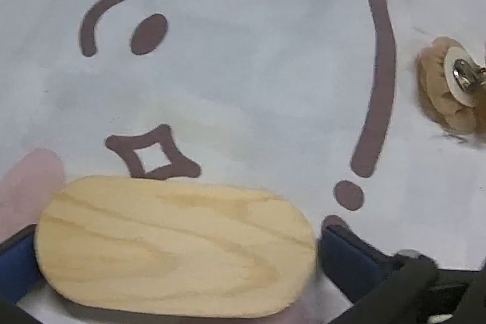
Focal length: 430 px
Q1. Counting pixel columns from the left edge, does the tan fabric flower clip at x=468, y=90 sit in a higher-numbered column than the oval wooden block at x=175, y=251?
A. no
B. yes
A1. B

Q2. After trading the spots of the tan fabric flower clip at x=468, y=90 and the oval wooden block at x=175, y=251, which way would the oval wooden block at x=175, y=251 have moved in the picture, left or right?
A. left
B. right
A2. B

Q3. After a quarter turn clockwise of the image, which of the tan fabric flower clip at x=468, y=90 or the oval wooden block at x=175, y=251 lies closer to the left edge?
A. the tan fabric flower clip
B. the oval wooden block
A3. B

